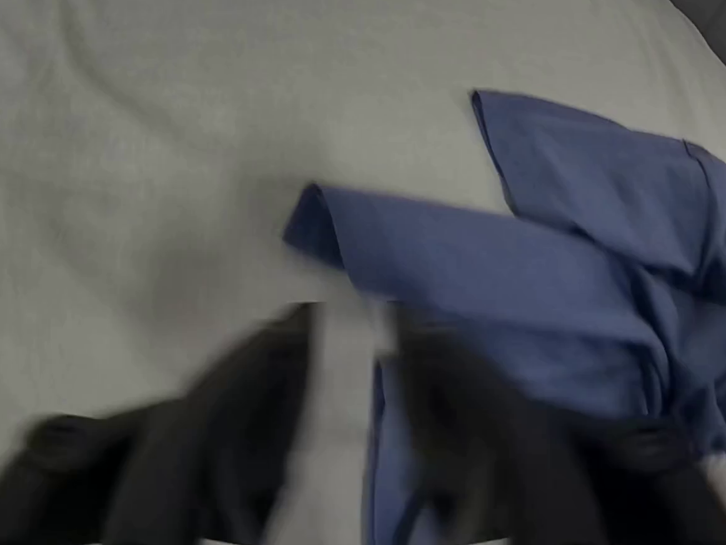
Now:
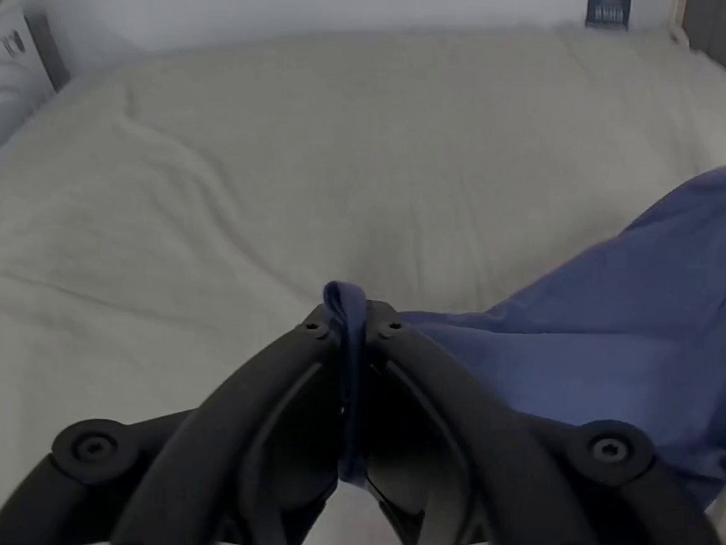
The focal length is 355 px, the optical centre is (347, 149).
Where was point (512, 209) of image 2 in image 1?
[467, 61]
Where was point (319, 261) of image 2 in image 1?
[191, 87]
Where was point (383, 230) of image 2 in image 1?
[289, 55]
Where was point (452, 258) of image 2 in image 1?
[386, 102]
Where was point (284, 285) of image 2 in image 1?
[135, 117]
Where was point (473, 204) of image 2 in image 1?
[416, 44]
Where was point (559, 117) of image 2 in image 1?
out of view
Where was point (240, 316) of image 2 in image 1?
[67, 162]
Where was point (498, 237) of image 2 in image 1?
[448, 88]
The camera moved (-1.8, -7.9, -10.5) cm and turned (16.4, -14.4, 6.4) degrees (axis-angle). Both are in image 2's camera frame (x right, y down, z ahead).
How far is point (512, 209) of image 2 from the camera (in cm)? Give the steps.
Same point in image 1: (467, 61)
Lens distortion: too large to triangulate
Estimated depth ≈ 37.6 cm
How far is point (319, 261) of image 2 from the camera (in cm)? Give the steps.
Same point in image 1: (191, 87)
Lens distortion: too large to triangulate
Estimated depth ≈ 34.7 cm
